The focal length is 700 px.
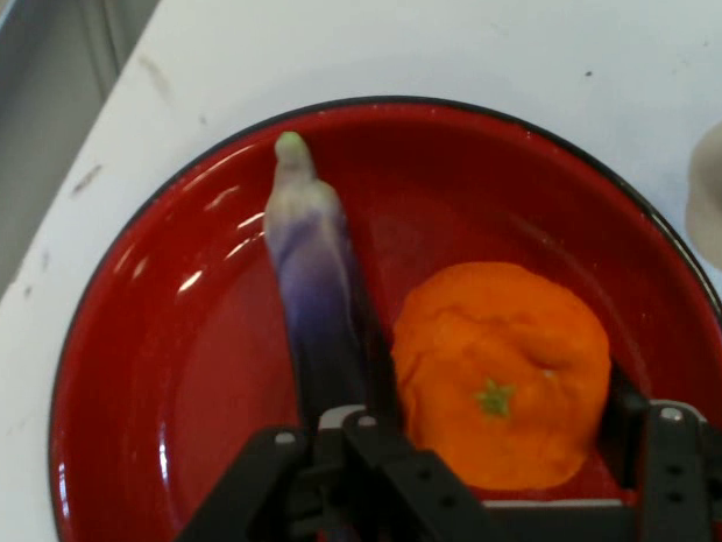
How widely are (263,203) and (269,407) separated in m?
0.082

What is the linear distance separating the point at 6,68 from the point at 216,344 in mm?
174

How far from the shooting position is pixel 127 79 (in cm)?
31.8

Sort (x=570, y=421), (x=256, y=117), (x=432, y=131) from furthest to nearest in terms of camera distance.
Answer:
(x=256, y=117) → (x=432, y=131) → (x=570, y=421)

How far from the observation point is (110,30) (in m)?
0.328

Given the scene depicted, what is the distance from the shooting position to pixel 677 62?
0.885 feet

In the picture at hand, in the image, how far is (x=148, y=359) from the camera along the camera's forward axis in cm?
28.5

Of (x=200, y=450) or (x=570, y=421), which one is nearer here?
(x=570, y=421)

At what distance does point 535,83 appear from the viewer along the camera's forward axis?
0.921 ft

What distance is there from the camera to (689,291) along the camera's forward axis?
228 mm

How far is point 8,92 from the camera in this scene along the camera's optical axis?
33.7 cm

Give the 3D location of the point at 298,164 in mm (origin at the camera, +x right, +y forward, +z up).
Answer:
(-23, 255, 39)

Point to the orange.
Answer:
(500, 373)

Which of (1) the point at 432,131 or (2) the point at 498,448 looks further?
(1) the point at 432,131

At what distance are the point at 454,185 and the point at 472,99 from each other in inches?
1.49

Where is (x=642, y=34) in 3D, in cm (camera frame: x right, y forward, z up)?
(10.8, 27.4, 9.1)

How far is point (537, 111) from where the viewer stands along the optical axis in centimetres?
27.9
